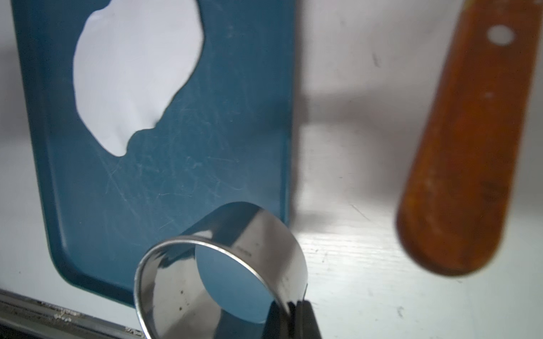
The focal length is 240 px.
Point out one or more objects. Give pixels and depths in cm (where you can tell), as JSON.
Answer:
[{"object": "dough", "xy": [137, 60], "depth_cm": 20.0}, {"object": "ring", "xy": [264, 235]}]

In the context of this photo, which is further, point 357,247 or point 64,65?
point 64,65

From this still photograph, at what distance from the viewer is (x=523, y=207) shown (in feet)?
0.395

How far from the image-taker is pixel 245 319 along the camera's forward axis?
0.426ft

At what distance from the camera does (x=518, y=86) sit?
63mm

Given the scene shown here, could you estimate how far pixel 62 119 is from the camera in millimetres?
252

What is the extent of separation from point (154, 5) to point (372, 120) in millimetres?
175

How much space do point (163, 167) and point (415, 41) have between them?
0.198 m

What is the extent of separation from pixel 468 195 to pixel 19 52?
0.357m

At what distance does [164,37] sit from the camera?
18.7 cm

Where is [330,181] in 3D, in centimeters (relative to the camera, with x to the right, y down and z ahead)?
(4.1, 0.7, 15.9)

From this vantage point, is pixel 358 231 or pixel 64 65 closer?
pixel 358 231

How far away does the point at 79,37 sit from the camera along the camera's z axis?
22.7cm

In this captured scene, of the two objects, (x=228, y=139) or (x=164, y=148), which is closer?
(x=228, y=139)

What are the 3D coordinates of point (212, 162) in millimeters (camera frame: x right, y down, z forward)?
(-44, -5, 188)

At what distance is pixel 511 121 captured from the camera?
61 mm

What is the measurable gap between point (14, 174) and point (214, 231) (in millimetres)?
350

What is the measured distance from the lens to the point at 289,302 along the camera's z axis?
0.282 ft
